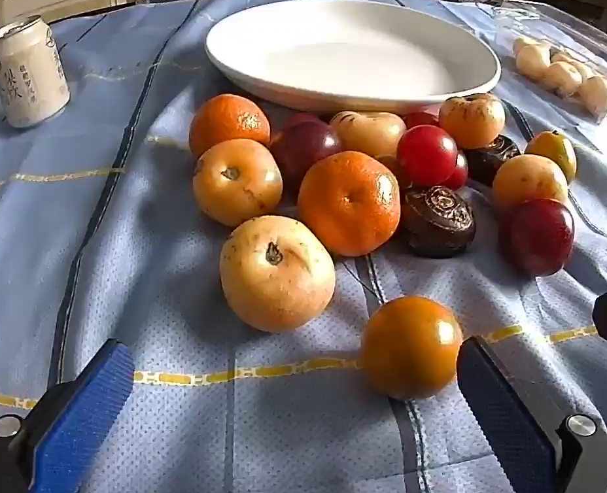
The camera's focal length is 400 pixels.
distance camera the white drink can at (27, 71)
Tell me briefly.
0.248 metres, roughly.
What's the camera's distance to the white oval plate at (479, 61)? Tell me briefly.
Somewhere near 0.316 metres.
What distance separates the spot at pixel (155, 287) from the camera? Tell me briefly.
Close to 0.177 metres.
camera to the spot at pixel (109, 288) distance pls
Answer in a sentence.
It's 0.172 metres away.
Which of the two, the spot at pixel (490, 14) or the spot at pixel (524, 346), is further from the camera? Tell me briefly.
Farther: the spot at pixel (490, 14)
